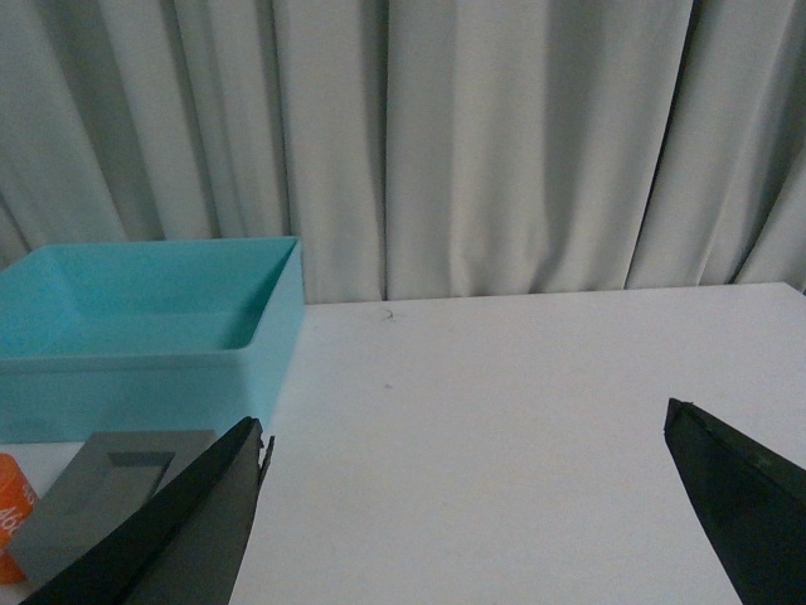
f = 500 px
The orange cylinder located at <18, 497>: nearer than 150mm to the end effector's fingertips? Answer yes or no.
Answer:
no
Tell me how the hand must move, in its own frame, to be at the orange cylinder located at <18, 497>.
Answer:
left 266mm / down 205mm / forward 147mm
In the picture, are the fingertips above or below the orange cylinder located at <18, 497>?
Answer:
above
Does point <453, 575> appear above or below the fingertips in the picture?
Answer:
below
